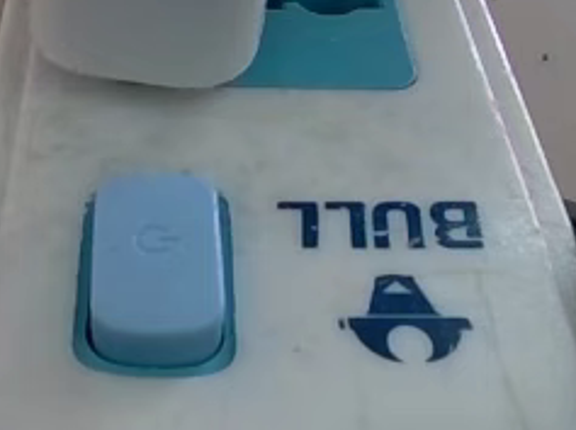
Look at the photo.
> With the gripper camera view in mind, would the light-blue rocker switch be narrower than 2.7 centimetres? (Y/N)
Y.
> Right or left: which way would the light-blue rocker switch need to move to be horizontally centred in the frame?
Right.
